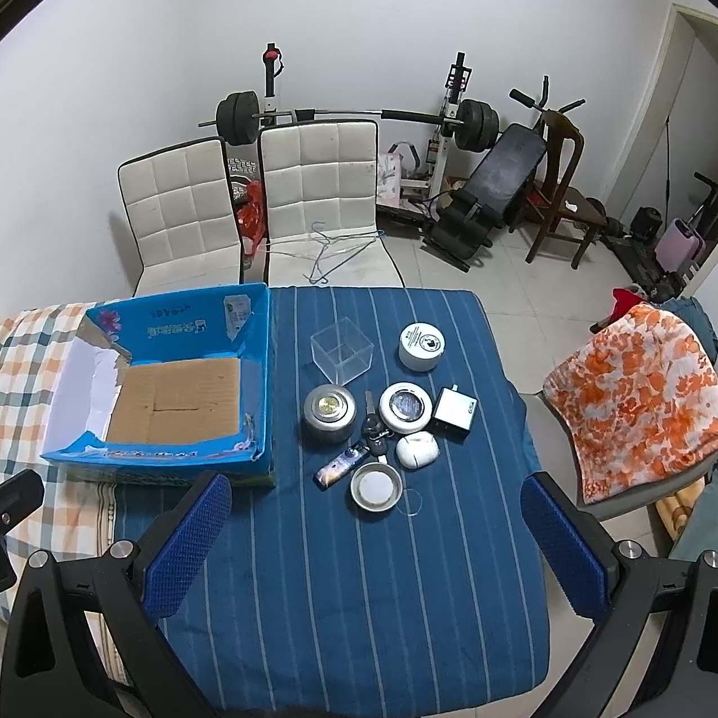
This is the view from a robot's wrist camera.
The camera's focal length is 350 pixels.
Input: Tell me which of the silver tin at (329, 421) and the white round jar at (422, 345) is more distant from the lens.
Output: the white round jar
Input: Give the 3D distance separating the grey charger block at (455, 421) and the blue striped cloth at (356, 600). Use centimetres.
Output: about 27 centimetres
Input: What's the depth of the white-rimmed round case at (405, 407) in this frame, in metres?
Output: about 0.48 metres
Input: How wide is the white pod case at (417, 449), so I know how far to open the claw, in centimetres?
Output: about 6 centimetres
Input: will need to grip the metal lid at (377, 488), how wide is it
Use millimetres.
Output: about 65 millimetres
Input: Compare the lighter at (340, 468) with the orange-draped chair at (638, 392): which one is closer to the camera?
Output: the lighter
